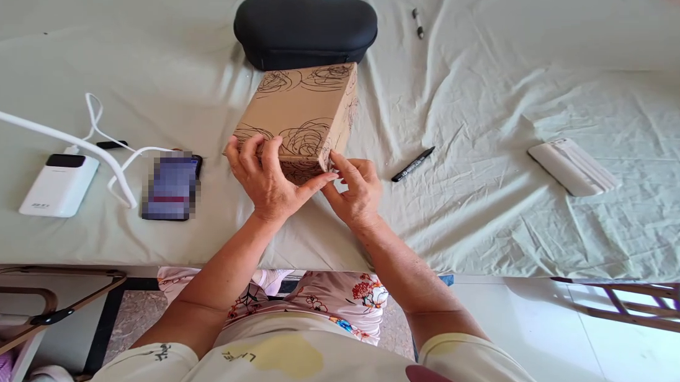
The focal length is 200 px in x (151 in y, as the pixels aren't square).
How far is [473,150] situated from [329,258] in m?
0.407

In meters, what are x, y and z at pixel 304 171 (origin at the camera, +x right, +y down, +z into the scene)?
(-0.051, -0.036, 0.275)

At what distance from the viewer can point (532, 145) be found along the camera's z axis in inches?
20.41

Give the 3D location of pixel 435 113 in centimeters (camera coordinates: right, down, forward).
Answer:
(19.6, -21.8, 50.0)

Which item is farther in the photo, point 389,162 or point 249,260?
point 389,162

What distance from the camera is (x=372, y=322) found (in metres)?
0.383

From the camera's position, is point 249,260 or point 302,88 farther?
point 302,88

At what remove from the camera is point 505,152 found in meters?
0.496

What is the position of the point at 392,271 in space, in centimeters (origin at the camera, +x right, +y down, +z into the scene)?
(7.4, 15.8, 30.5)

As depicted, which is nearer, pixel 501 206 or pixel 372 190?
pixel 372 190

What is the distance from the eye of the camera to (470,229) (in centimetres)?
40.9

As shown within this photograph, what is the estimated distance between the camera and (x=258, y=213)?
0.264 meters

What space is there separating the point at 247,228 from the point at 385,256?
0.210 metres

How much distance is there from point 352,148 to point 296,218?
0.716 feet

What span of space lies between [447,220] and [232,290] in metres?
0.391

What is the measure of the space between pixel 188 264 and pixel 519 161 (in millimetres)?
679

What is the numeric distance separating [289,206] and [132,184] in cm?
29.5

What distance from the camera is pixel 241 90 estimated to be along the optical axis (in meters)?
0.419

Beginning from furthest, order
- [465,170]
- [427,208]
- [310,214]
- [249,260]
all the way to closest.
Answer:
[465,170] > [427,208] > [310,214] > [249,260]

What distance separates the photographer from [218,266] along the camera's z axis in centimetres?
23.7

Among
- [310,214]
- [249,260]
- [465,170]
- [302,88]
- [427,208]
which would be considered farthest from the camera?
[465,170]

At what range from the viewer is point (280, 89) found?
0.288 meters

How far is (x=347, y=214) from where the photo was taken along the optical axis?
285 millimetres
